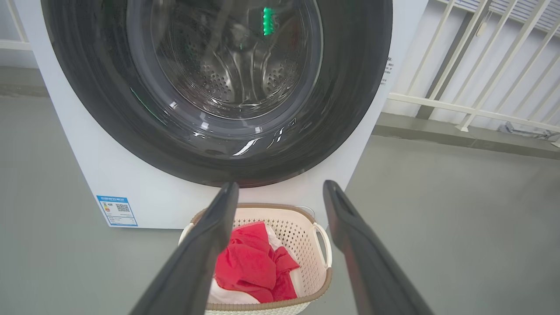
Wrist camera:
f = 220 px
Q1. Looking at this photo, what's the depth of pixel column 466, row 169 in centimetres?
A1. 111.4 cm.

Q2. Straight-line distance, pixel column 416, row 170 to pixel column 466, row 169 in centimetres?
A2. 35.2 cm.

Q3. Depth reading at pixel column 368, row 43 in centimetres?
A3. 30.5 cm.

